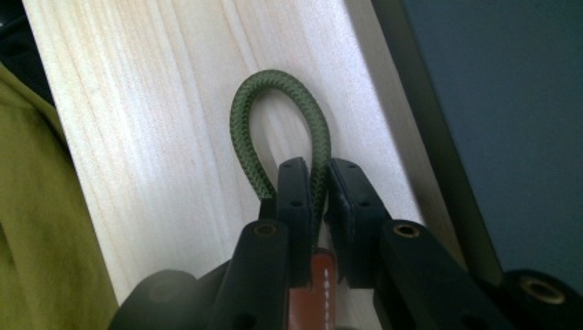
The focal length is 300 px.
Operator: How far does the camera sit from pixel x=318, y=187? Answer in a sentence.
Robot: The camera is separated from pixel x=318, y=187 by 9.0 centimetres.
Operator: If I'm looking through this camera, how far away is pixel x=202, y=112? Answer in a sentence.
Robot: Looking through the camera, pixel x=202, y=112 is about 11.6 centimetres away.
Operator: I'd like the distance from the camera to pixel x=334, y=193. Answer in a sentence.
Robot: Seen from the camera, pixel x=334, y=193 lies at a depth of 8.5 centimetres.
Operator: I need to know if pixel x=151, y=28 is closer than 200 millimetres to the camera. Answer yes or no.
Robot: yes
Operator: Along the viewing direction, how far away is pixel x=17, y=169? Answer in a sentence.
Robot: Seen from the camera, pixel x=17, y=169 lies at a depth of 17.1 centimetres.
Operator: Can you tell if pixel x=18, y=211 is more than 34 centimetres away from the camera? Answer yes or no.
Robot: no
